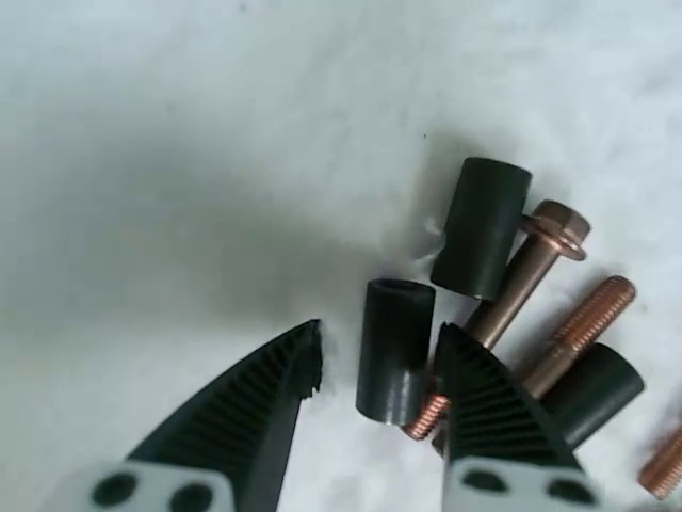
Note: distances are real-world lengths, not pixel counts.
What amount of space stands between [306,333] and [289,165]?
1.67 inches

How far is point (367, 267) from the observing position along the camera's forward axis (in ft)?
0.429

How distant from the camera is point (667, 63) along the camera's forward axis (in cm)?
14.2

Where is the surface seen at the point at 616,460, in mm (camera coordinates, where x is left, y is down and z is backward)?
(-88, 67, -159)

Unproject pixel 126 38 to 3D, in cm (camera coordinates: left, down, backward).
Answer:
(5.1, -5.0, -11.0)

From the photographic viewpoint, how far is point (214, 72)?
11.5 cm

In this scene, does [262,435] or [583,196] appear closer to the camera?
[262,435]

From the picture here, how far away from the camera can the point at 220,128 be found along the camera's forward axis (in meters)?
0.118

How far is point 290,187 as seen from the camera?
12.3cm

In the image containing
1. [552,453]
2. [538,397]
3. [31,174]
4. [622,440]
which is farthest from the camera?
[622,440]

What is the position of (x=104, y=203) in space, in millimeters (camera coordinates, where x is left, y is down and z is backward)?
(58, -13, -114)

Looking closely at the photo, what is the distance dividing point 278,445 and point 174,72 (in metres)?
0.087

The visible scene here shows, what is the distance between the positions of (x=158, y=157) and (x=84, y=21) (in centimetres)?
3.3

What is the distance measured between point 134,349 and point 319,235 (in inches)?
2.13

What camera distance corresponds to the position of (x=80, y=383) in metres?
0.119

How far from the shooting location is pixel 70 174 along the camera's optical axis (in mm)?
112

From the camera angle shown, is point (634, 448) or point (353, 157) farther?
point (634, 448)

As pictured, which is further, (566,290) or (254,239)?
(566,290)

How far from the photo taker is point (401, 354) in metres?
0.120

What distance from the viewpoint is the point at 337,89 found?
0.402ft

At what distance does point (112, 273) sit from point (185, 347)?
1.00 inches

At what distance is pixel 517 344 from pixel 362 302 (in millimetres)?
50

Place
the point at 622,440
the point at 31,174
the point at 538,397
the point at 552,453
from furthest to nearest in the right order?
the point at 622,440 > the point at 538,397 > the point at 31,174 > the point at 552,453
